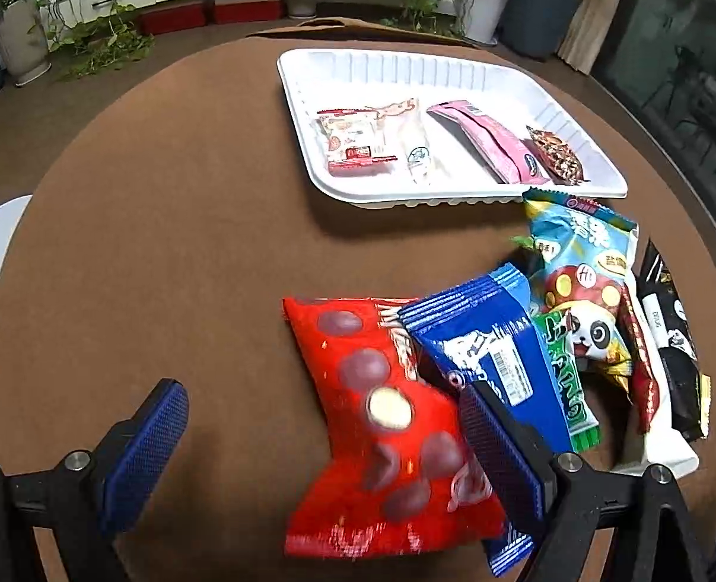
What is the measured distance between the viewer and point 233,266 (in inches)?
9.12

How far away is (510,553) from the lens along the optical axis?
13.4 cm

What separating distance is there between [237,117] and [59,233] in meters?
0.200

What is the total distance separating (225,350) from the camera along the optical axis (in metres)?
0.201

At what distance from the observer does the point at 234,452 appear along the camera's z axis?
173 millimetres

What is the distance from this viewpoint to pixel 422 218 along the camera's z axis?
0.911 feet

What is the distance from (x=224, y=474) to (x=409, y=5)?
2.267 meters

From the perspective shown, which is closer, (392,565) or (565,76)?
(392,565)

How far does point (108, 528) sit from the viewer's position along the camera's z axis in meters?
0.052

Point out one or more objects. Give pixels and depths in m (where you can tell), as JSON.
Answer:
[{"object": "table", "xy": [156, 260], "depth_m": 0.224}, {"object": "red packet", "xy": [381, 425]}, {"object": "white tray", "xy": [454, 67], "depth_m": 0.367}]

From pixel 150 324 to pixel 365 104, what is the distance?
0.299 metres

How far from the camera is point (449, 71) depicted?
1.209ft

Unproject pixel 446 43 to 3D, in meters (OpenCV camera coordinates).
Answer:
(0.156, -0.407, 0.493)

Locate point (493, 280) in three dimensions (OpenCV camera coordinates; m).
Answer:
(0.075, -0.006, 0.191)

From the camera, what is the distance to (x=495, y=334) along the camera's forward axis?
173mm

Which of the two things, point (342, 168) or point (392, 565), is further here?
point (342, 168)

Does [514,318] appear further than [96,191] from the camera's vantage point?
No

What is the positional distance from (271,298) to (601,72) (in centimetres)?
328.7
